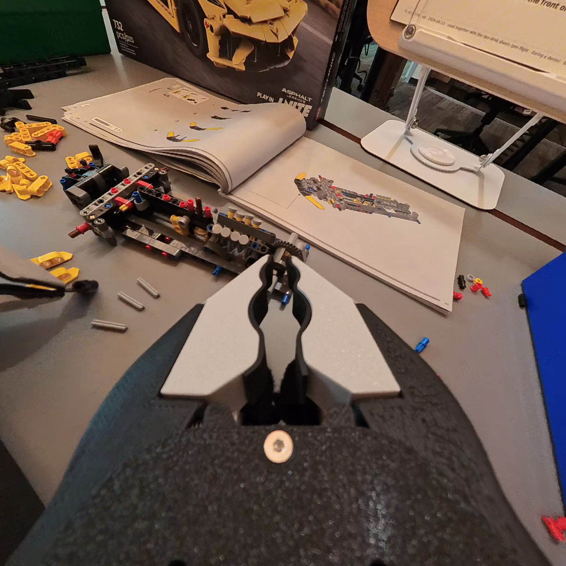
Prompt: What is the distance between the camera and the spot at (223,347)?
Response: 0.077 m

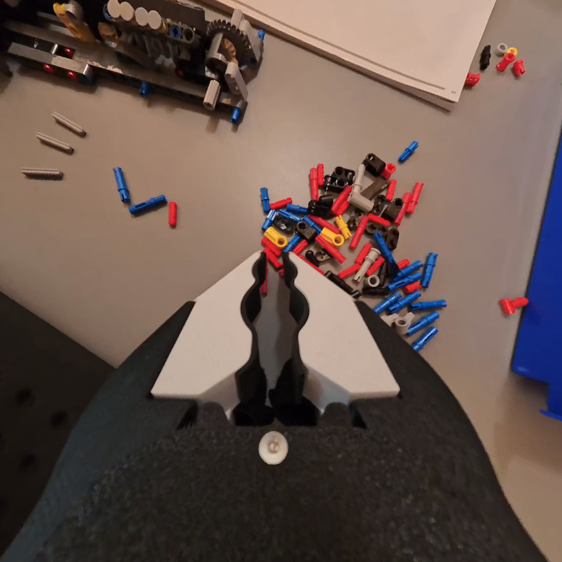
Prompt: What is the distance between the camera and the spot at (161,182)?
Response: 0.164 m

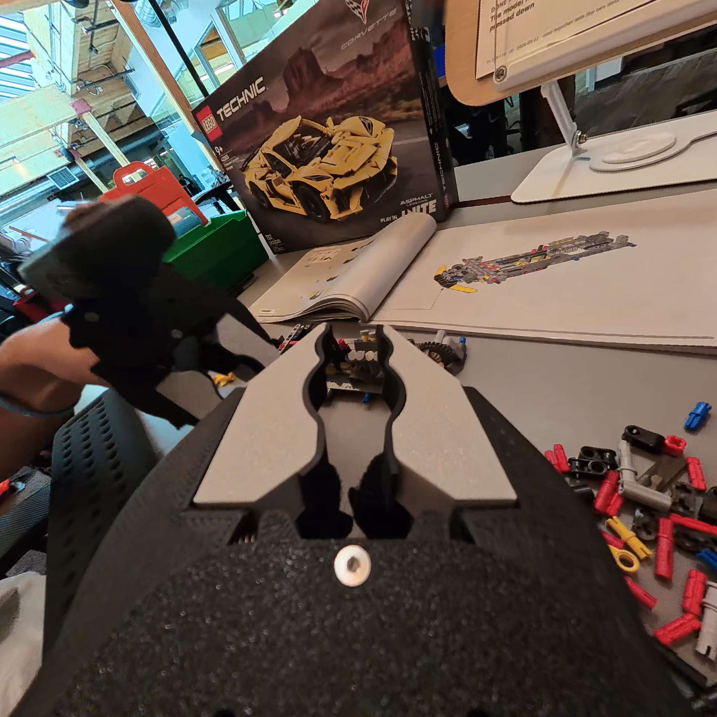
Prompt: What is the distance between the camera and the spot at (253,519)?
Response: 0.063 m

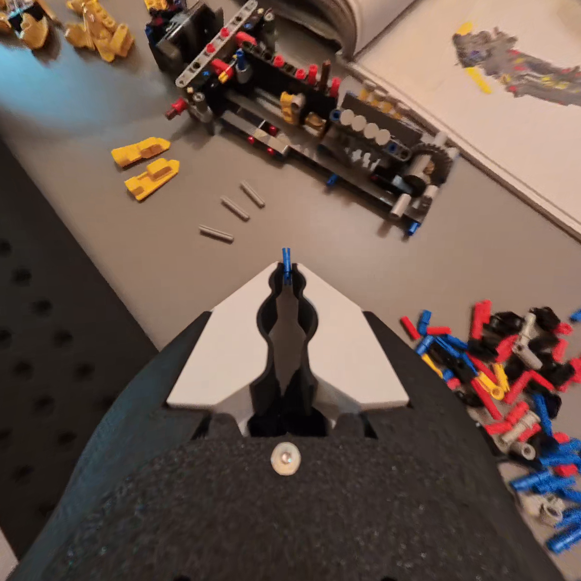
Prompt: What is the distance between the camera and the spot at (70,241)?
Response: 0.151 m

